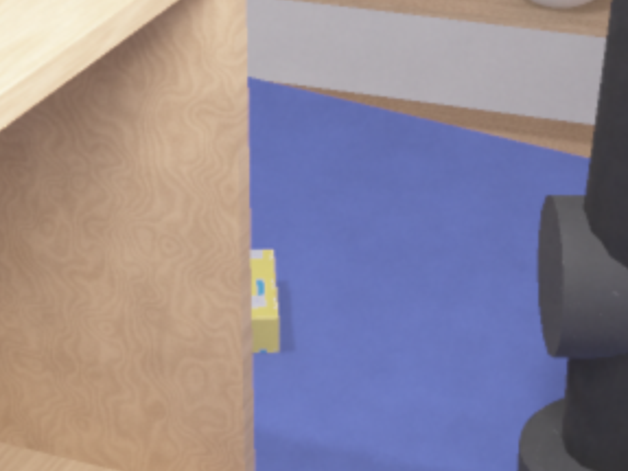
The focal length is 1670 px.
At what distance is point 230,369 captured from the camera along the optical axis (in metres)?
0.874

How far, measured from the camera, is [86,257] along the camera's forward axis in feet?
2.877

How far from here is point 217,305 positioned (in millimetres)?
859

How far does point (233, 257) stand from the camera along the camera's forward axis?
0.842 meters

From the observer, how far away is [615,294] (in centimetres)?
82.9

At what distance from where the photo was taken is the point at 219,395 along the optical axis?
0.884 m

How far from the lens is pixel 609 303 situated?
0.830 meters

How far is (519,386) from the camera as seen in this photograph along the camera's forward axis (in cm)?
103.3
